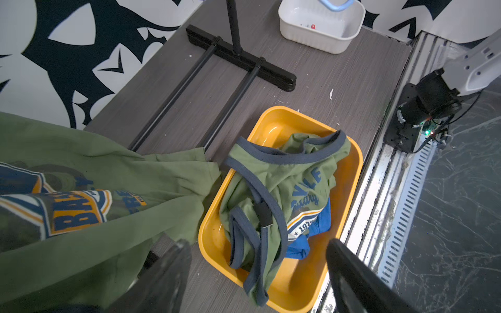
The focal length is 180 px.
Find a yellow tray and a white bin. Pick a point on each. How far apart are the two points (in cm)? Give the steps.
Yellow tray: at (294, 289), depth ≈ 35.6 cm
White bin: at (336, 26), depth ≈ 59.4 cm
Difference in the image plane ≈ 68.7 cm
Depth difference = 59.4 − 35.6 = 23.8 cm
Straight-line distance = √(difference in the image plane² + depth difference²) = √(68.7² + 23.8²) = 72.7 cm
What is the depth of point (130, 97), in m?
0.53
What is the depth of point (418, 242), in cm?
39.1
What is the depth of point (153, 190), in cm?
37.7
